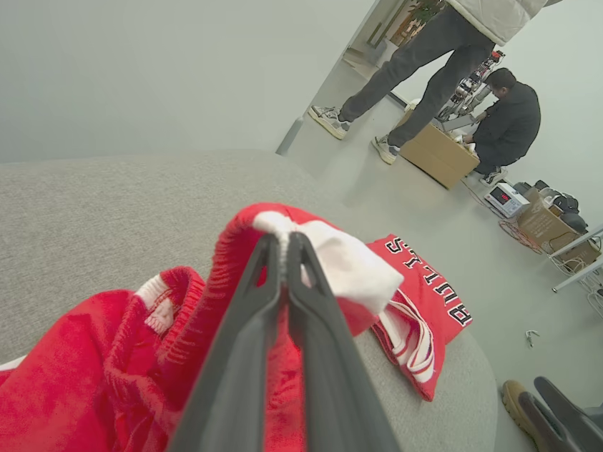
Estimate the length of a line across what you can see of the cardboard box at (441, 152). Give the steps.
True span ≈ 29.1 cm
Opposite edges: (427, 173), (451, 139)
Apparent span = √((451 - 427)² + (173 - 139)²) = 42 px
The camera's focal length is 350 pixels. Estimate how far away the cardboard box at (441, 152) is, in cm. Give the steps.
Depth = focal length × true span / apparent span = 350 × 29.1 / 42 = 242.5 cm
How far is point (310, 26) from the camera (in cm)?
85.3
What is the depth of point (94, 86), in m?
0.589
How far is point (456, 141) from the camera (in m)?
2.517
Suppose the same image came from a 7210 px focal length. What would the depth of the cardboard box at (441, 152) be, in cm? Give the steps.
Depth = focal length × true span / apparent span = 7210 × 29.1 / 42 = 4995.5 cm
